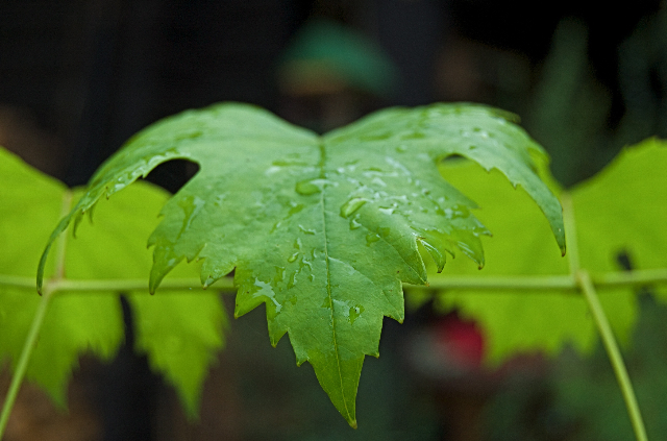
What's the z-distance of the thin stem @ column 570, row 233 from the camera?
The distance between the lens and the thin stem @ column 570, row 233 is 9.6 in.

Which object, pixel column 251, row 186 or pixel column 198, row 353, has more distance to the camera?
Comparing pixel column 251, row 186 with pixel column 198, row 353, the object at greater depth is pixel column 198, row 353.

Checking: how far is pixel column 559, row 321 from my camera right now?
The range from the camera to pixel column 559, row 321 is 10.7 in.

Need depth of pixel column 390, row 220 from the camera.
From the lens, pixel column 390, row 220 is about 6.1 in away.

